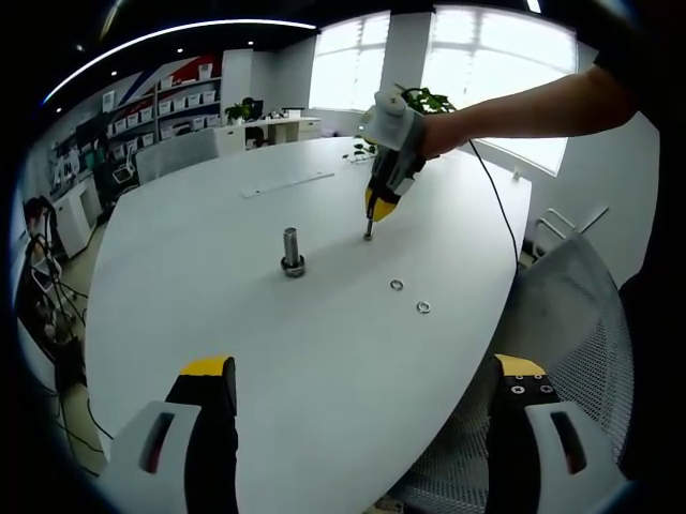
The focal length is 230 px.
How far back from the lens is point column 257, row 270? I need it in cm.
The camera sees point column 257, row 270 at a depth of 30.6 cm.
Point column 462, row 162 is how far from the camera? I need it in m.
The camera sees point column 462, row 162 at a depth of 1.239 m.
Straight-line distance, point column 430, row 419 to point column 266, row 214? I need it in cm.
Taking depth into account, point column 430, row 419 and point column 266, row 214 are 44.7 cm apart.
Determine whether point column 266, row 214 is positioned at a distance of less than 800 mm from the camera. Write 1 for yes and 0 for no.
1
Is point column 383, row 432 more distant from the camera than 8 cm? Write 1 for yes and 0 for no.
1
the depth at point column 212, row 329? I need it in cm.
The camera is separated from point column 212, row 329 by 21.9 cm.
